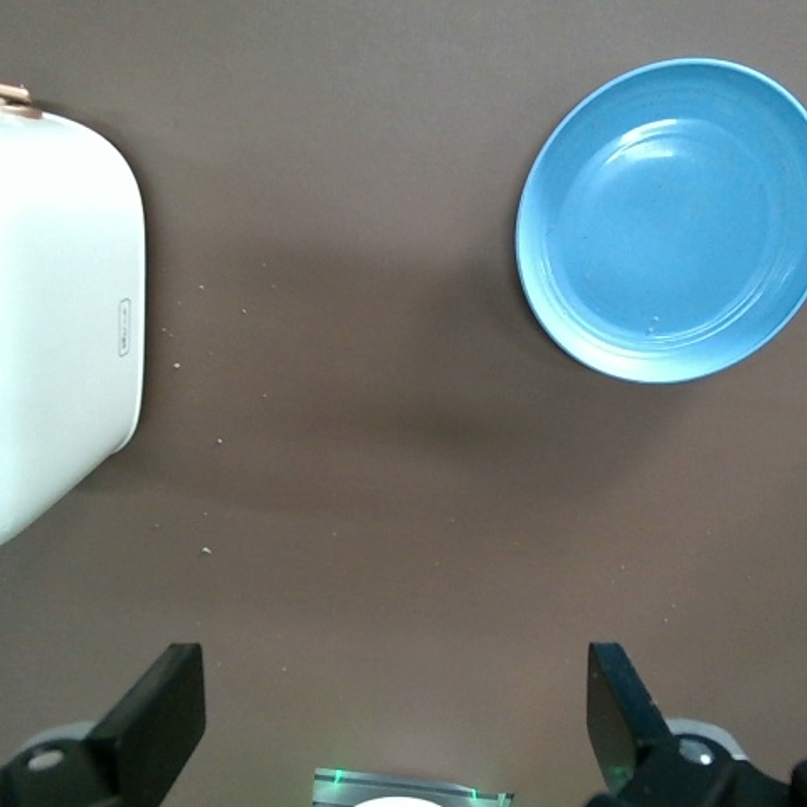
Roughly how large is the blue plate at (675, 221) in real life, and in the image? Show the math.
Actual span ≈ 19.6 cm
Edges: (568, 113), (781, 326)
Apparent span = sqrt((781 - 568)^2 + (326 - 113)^2) = 301 px
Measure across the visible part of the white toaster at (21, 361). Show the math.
Actual span ≈ 24.7 cm
Edges: (21, 89), (21, 530)
Apparent span = 530 - 89 = 441 px
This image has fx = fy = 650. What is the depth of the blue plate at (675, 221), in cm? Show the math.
Distance = focal length * actual span / apparent span = 650 * 19.6 / 301 = 42.3 cm
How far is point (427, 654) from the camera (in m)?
0.569
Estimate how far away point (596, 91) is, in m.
0.377
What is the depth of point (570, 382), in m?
0.471
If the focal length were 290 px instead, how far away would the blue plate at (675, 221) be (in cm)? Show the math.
Distance = focal length * actual span / apparent span = 290 * 19.6 / 301 = 18.9 cm
